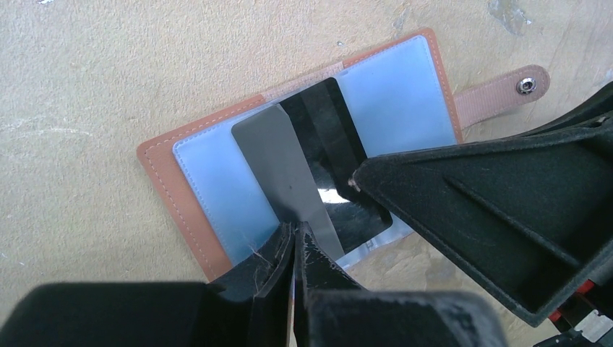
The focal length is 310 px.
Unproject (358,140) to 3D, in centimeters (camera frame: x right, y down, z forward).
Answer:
(2.4, -1.8, 15.9)

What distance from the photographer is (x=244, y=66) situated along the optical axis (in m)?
0.139

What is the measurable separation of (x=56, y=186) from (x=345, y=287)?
0.393 feet

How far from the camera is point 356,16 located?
0.155 m

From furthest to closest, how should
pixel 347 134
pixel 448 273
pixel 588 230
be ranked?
pixel 448 273 → pixel 347 134 → pixel 588 230

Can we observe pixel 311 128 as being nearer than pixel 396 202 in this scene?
No

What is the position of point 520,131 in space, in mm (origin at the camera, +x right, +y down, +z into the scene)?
(141, -30, 207)

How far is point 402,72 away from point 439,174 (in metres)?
0.068

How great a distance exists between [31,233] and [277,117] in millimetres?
109

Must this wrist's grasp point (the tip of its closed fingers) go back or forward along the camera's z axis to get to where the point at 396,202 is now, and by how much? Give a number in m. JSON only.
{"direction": "back", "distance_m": 0.019}

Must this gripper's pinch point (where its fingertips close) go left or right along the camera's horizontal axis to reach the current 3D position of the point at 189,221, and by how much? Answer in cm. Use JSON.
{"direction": "left", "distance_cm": 4.7}

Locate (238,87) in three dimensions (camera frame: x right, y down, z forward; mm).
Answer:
(-33, -40, 140)

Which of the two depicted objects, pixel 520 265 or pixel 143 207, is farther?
pixel 143 207

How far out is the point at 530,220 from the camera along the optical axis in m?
0.109

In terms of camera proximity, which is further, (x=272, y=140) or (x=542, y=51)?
(x=542, y=51)

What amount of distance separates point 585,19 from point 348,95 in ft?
0.635

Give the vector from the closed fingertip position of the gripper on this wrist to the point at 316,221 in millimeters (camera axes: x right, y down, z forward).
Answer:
(10, -2, 8)

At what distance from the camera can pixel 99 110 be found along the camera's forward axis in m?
0.122

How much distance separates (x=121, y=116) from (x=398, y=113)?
131 millimetres

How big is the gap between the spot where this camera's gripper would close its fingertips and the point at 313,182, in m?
0.024

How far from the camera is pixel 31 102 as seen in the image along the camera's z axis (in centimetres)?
11.4

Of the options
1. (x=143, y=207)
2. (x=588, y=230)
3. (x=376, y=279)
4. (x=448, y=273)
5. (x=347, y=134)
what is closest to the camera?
(x=588, y=230)

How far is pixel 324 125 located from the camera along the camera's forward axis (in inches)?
5.98

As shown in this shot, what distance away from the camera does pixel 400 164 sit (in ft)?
0.425

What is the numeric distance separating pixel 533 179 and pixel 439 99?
7.9 cm

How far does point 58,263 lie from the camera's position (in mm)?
125

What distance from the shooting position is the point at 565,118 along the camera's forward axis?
135mm
